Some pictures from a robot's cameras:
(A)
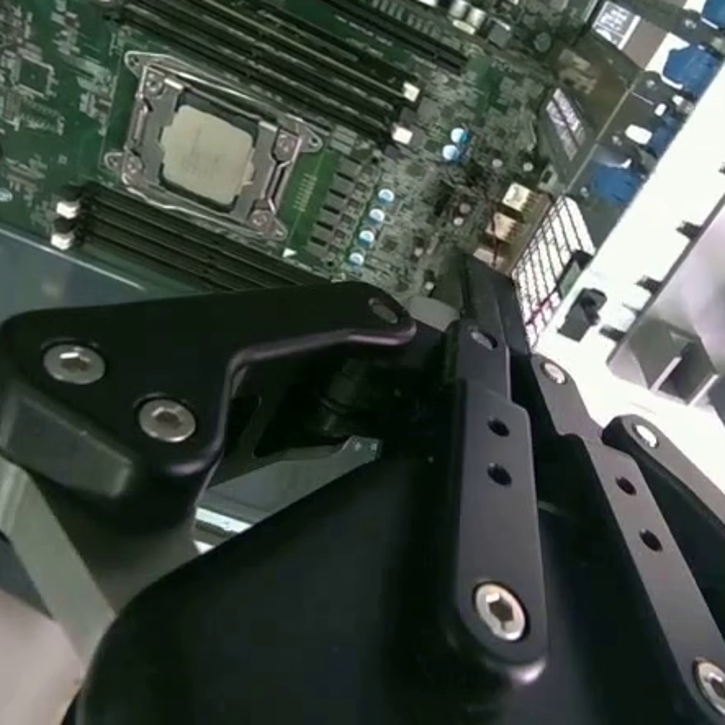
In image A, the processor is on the left.
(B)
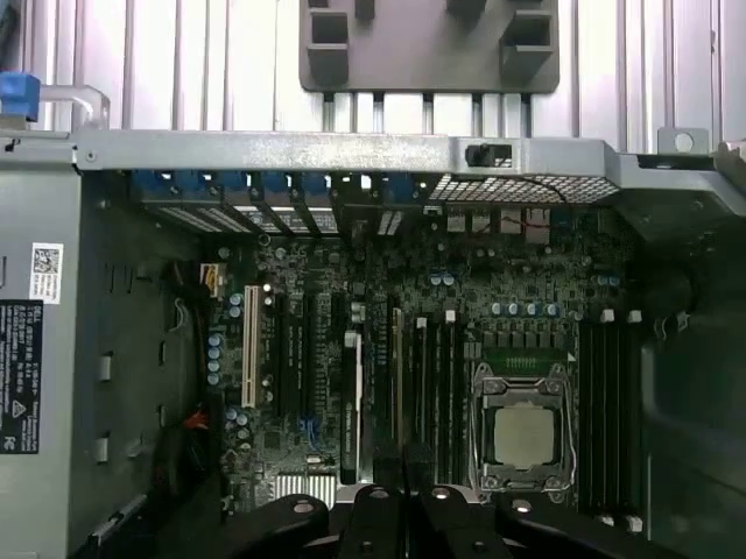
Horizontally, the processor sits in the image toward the right.
